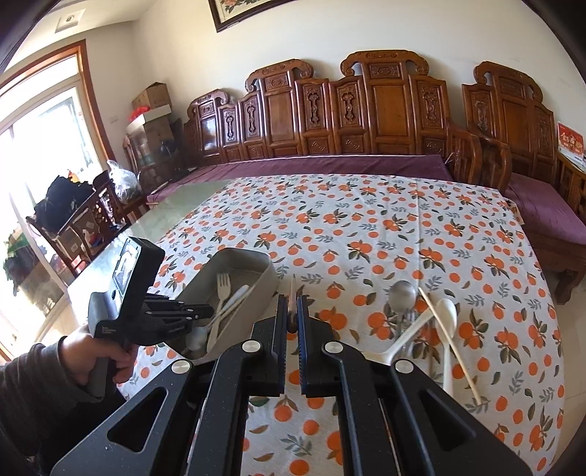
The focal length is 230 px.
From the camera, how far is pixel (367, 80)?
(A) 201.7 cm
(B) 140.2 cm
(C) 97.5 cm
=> (C) 97.5 cm
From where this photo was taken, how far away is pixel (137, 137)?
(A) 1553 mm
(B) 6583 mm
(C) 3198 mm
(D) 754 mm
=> (A) 1553 mm
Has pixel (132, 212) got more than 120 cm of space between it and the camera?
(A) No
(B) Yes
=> (B) Yes
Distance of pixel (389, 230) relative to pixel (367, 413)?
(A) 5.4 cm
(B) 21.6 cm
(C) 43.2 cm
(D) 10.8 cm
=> (C) 43.2 cm
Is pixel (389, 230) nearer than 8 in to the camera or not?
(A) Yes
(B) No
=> (B) No
